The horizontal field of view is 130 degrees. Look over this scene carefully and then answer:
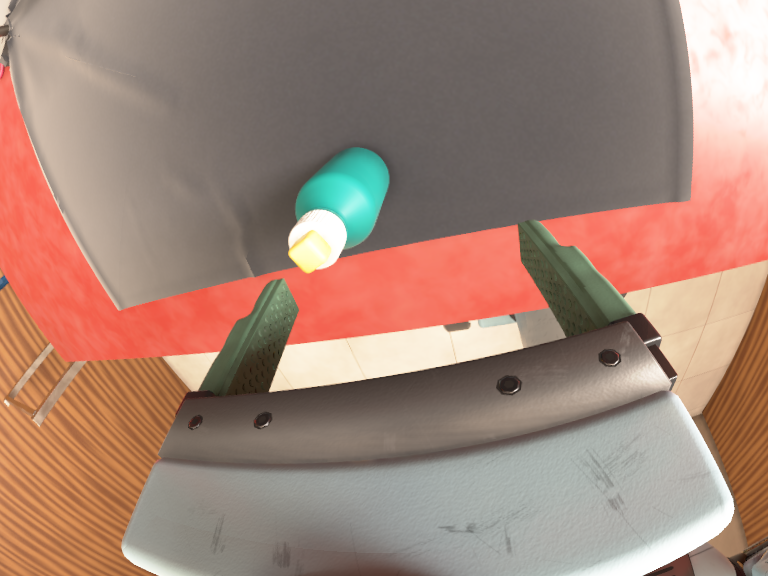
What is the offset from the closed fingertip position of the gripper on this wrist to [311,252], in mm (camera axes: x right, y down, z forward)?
(-42, -8, 4)

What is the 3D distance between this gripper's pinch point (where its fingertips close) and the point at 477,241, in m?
0.157

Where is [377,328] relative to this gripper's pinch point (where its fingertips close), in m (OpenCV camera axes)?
(-0.015, 0.052, 0.209)

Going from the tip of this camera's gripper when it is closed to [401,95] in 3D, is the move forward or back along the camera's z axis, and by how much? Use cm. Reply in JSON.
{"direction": "forward", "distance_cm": 6.9}

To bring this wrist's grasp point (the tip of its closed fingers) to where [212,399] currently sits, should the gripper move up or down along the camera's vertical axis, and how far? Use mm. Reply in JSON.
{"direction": "down", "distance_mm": 37}

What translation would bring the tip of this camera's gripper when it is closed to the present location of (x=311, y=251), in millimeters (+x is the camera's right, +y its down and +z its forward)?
(-42, -8, 4)

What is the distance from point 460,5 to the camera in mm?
175

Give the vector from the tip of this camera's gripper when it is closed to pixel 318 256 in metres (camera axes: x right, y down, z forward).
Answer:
(-0.039, -0.006, 0.005)

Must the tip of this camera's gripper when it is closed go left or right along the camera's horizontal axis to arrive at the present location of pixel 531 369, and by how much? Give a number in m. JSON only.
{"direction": "right", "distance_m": 0.020}

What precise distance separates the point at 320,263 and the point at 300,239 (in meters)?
0.016

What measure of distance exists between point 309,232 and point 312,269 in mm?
18

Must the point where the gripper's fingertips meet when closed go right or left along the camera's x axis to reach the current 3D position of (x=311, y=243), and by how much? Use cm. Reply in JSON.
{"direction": "left", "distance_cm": 4.2}

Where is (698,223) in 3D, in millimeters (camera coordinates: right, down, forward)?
(318, -65, 232)

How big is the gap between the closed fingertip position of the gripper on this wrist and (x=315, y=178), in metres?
0.083

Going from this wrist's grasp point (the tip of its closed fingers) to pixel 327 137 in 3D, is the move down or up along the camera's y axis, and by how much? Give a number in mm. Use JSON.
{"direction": "up", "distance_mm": 111}

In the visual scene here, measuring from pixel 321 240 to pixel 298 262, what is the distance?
0.61 inches

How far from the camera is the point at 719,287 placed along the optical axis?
1.025 meters

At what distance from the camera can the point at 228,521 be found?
0.044 meters

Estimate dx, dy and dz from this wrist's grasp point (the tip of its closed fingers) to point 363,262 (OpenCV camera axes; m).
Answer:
(-0.027, -0.015, 0.162)

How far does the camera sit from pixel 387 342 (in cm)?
144.3
